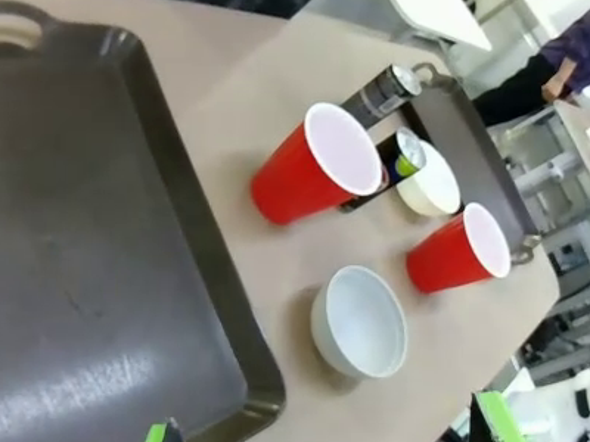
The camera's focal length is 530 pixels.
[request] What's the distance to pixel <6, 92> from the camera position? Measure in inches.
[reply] 14.8
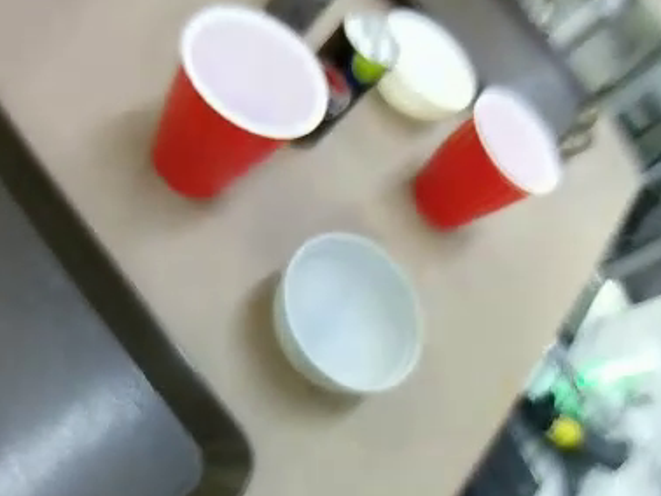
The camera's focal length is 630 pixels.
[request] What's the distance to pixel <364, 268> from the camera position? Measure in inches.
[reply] 19.0
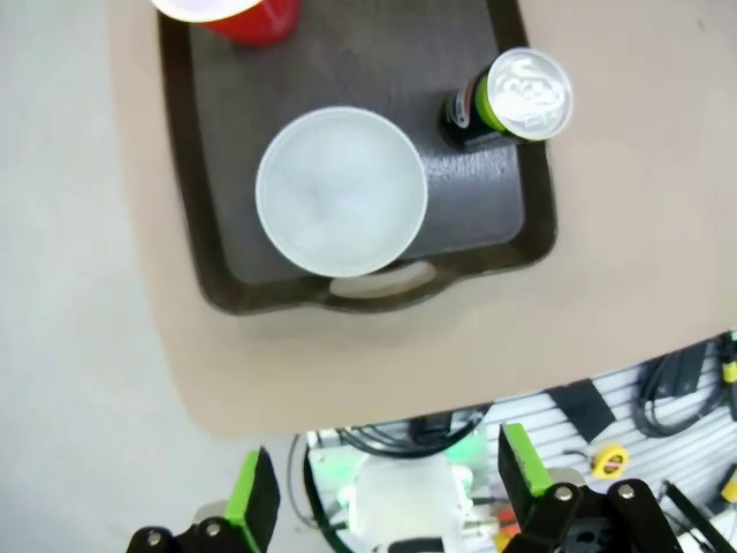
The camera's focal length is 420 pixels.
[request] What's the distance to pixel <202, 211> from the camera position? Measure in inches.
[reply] 12.3
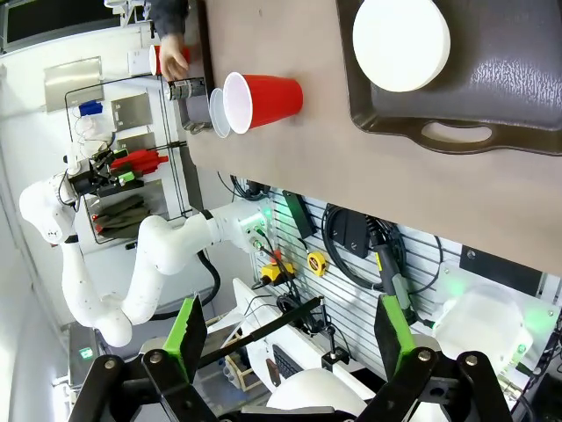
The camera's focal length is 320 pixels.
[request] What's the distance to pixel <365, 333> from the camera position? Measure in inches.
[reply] 30.8
